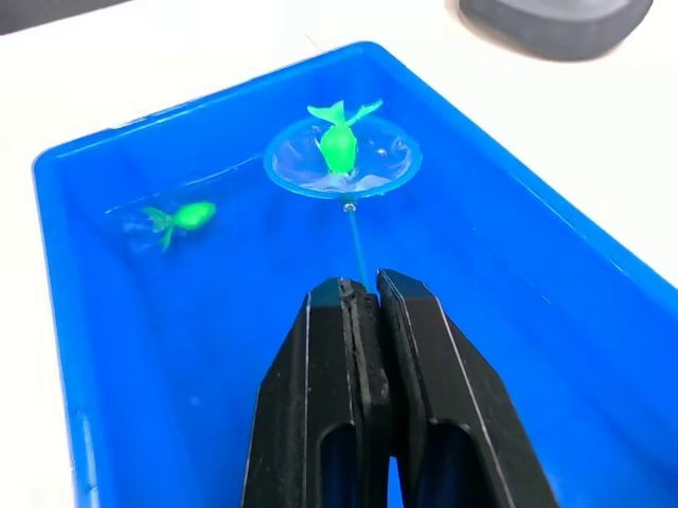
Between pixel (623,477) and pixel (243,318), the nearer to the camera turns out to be pixel (623,477).
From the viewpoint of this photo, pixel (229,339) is 20 centimeters away.
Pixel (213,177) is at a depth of 26 centimeters.
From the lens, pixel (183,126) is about 23 centimeters away.
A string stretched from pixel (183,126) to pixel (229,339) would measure 12 centimeters.
